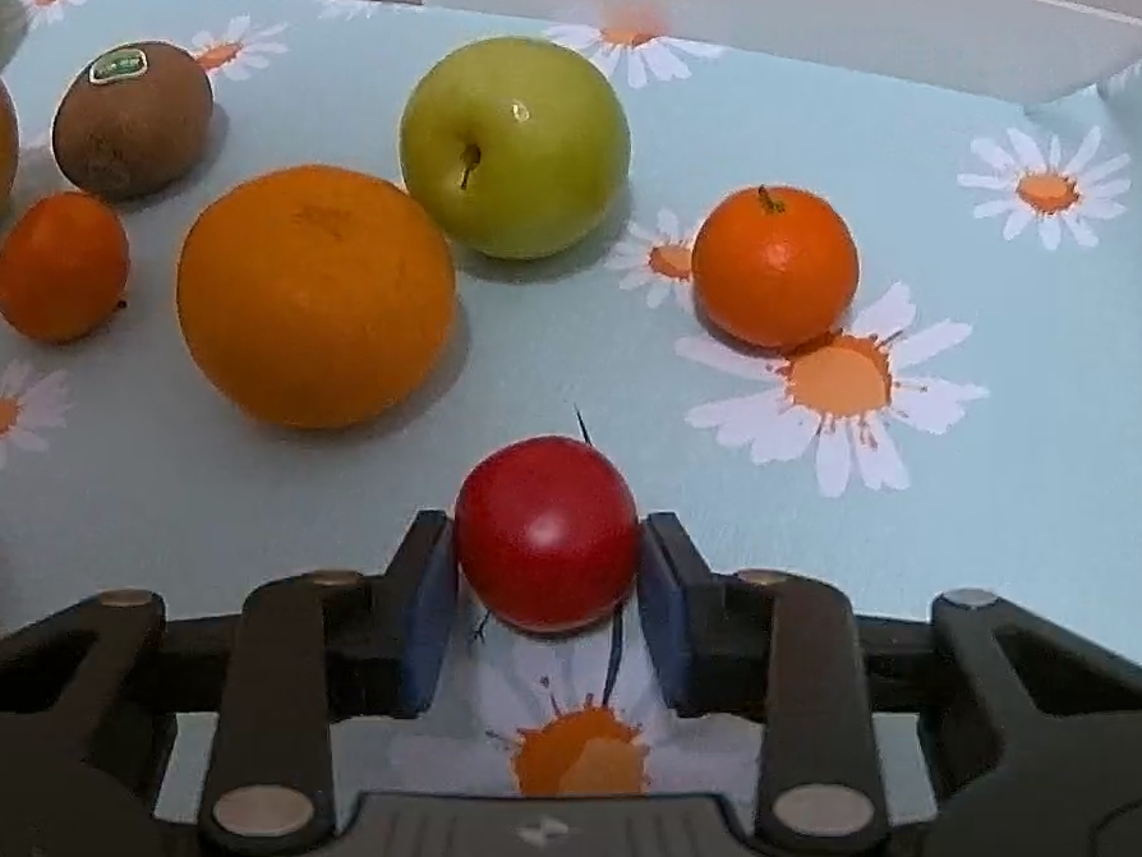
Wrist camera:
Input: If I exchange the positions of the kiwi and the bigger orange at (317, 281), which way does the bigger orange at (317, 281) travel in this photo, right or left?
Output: left
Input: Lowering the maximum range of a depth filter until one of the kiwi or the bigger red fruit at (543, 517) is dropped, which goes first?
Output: the kiwi
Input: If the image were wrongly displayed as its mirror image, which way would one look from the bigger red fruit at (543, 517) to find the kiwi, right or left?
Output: right
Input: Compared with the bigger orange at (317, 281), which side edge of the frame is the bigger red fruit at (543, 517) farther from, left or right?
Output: left
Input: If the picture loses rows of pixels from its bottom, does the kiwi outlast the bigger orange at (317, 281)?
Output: yes
